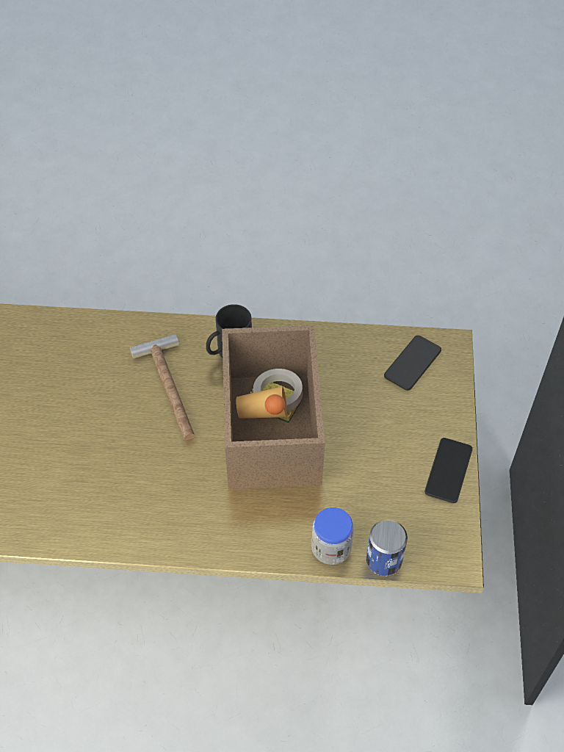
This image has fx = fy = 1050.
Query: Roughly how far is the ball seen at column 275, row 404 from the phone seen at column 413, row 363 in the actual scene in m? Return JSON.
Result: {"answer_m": 0.41}
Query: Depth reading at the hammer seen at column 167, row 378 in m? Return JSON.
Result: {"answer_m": 2.36}
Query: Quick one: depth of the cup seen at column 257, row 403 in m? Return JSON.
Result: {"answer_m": 2.22}
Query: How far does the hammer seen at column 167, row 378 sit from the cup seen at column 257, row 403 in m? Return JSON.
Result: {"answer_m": 0.26}
